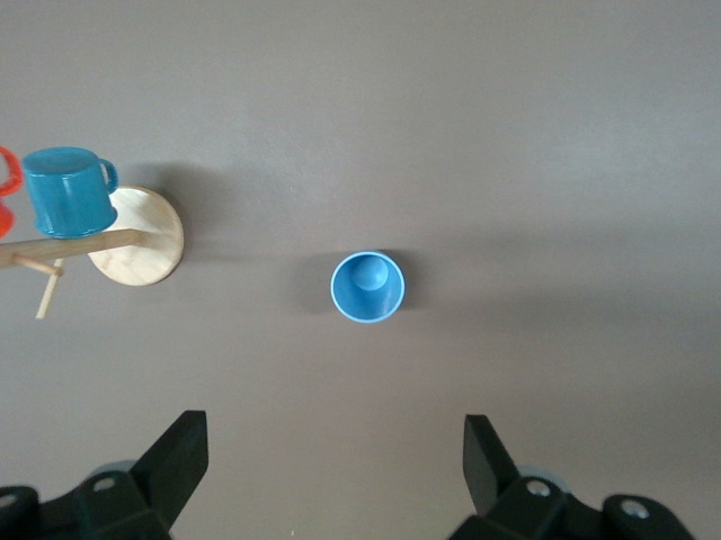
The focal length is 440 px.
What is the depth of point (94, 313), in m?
0.593
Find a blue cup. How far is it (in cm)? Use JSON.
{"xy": [69, 190], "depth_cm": 41.1}
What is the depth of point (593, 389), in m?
0.587
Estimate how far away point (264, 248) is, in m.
0.569
